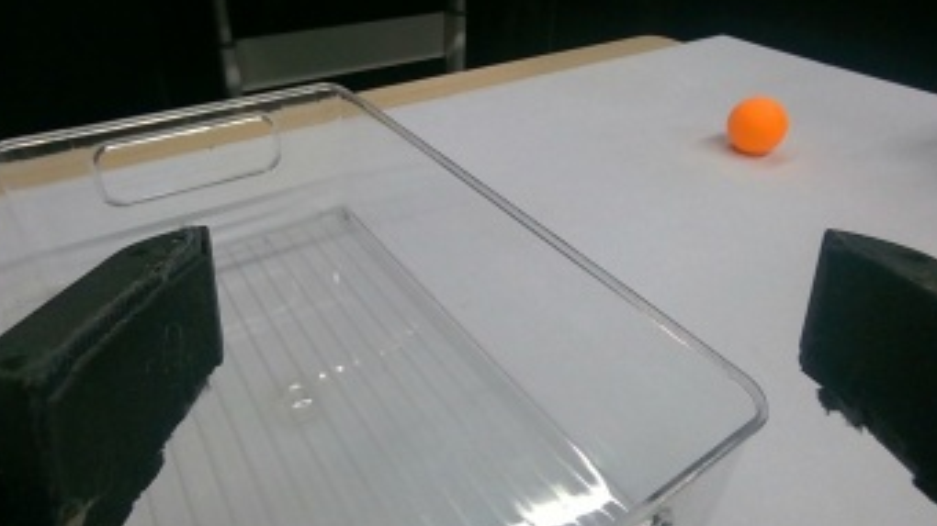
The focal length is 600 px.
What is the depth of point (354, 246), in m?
0.333
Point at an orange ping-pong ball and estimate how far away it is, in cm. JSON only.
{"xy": [756, 125], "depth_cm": 42.8}
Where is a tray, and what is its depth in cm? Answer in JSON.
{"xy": [458, 395], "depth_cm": 24.5}
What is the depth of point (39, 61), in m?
1.247
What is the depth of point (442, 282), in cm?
30.3
